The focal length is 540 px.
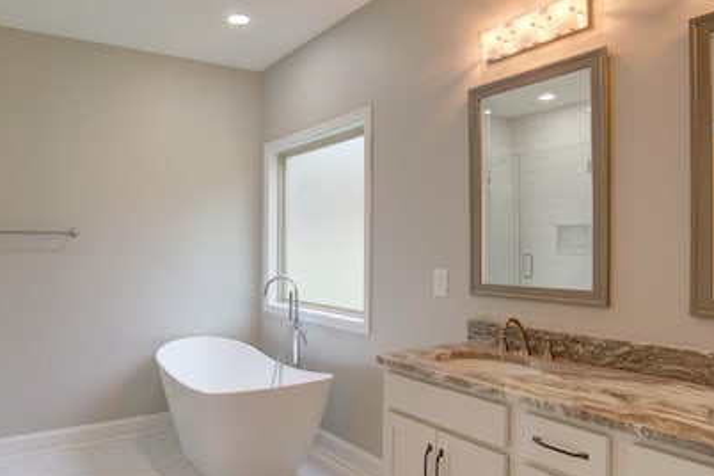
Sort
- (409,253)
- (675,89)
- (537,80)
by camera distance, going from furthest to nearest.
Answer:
(409,253), (537,80), (675,89)

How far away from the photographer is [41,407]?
338 centimetres

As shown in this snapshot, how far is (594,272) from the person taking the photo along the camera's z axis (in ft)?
6.83

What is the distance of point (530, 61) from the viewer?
232cm

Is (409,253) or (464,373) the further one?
(409,253)

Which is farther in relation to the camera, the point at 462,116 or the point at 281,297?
the point at 281,297

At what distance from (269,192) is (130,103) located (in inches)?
46.7

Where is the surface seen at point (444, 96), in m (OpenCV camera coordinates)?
(0.42, -0.68, 2.70)

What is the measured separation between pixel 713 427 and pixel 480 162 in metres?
1.43

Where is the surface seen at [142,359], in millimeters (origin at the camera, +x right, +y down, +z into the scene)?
(-1544, 876, 3759)

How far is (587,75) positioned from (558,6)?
0.30m

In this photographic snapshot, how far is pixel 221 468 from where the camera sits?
279 centimetres

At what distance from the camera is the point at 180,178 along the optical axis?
3.94 metres

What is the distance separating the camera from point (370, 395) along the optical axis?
3133 millimetres

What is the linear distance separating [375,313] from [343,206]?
2.82 ft

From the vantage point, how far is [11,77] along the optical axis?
10.9ft

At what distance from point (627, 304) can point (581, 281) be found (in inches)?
7.1

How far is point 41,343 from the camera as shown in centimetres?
339

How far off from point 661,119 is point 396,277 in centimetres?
146

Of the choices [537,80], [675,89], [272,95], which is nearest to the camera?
[675,89]

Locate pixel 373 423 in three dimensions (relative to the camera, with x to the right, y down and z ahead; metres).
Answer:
(0.09, 1.06, 3.10)

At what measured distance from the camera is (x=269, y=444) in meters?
2.75
